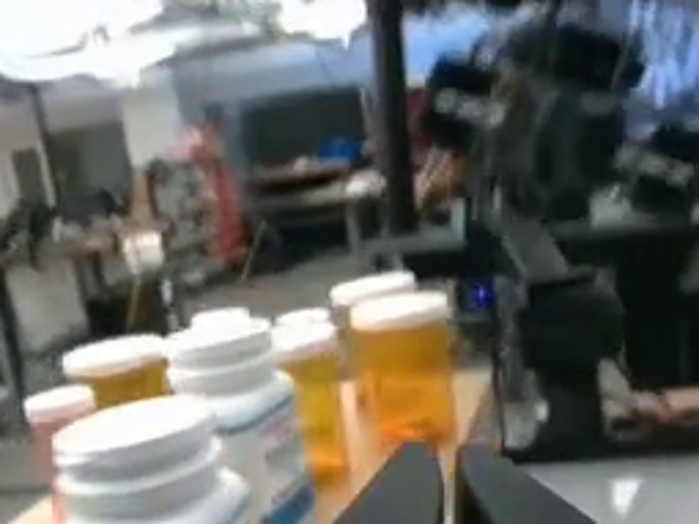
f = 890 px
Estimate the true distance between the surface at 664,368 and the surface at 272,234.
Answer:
4.31 m.
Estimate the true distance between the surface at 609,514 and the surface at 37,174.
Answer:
4.87 m.
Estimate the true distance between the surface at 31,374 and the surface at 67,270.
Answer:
0.58 m.
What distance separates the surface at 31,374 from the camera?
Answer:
4.51 m.
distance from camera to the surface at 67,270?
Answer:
4.72 m.
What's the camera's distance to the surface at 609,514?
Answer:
0.63 m.
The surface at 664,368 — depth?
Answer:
1.16 m.
